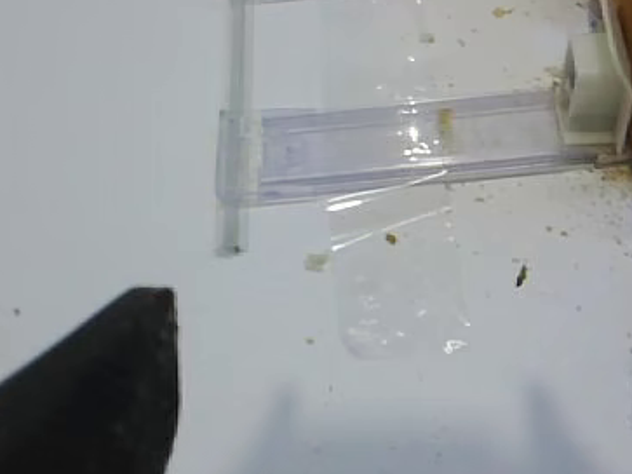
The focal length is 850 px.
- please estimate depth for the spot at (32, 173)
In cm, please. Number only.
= 34.3
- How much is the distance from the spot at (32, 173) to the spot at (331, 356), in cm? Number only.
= 14.1
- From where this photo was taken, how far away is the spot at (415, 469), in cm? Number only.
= 27.0
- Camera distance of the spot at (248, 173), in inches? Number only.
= 12.9
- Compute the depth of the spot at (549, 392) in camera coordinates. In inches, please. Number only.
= 10.8
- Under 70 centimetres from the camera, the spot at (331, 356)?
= yes
